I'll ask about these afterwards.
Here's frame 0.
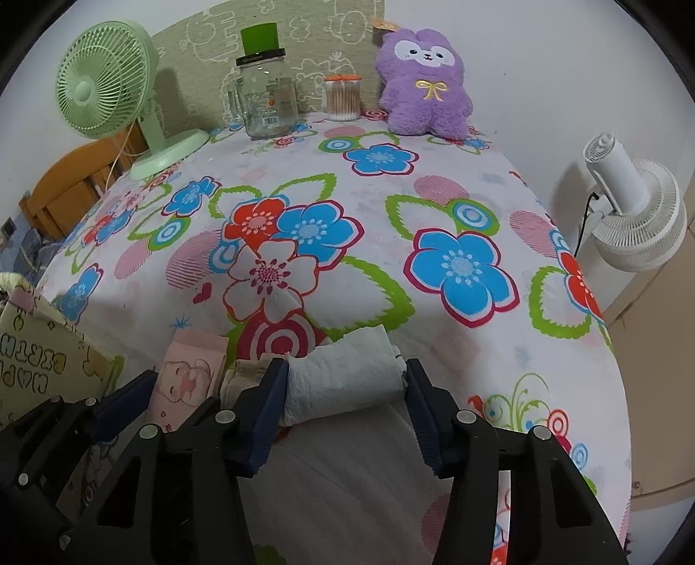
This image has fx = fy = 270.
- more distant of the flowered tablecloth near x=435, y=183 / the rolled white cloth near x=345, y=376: the flowered tablecloth
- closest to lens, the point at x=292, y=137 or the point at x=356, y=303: the point at x=356, y=303
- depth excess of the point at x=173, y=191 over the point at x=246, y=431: 0.20 m
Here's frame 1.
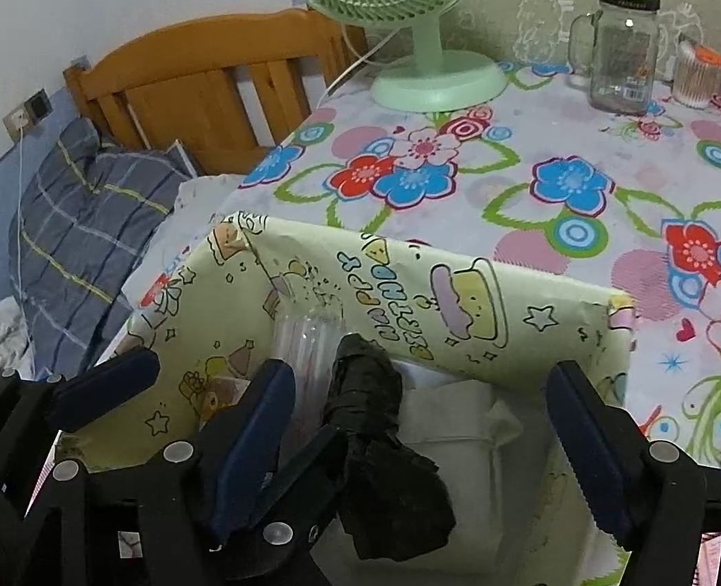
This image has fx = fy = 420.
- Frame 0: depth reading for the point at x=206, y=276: 0.18 m
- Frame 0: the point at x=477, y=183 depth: 0.24 m
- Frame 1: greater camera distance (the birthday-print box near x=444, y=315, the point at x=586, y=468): the birthday-print box near x=444, y=315
